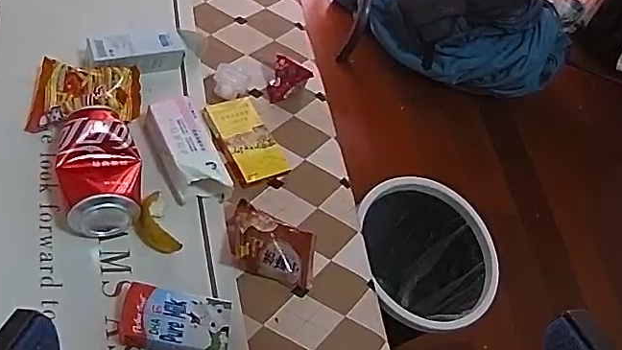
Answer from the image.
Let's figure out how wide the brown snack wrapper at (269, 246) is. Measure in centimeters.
about 5.6 centimetres
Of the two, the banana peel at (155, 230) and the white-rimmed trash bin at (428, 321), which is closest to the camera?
the banana peel
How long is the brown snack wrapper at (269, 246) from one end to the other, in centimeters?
about 9.0 centimetres
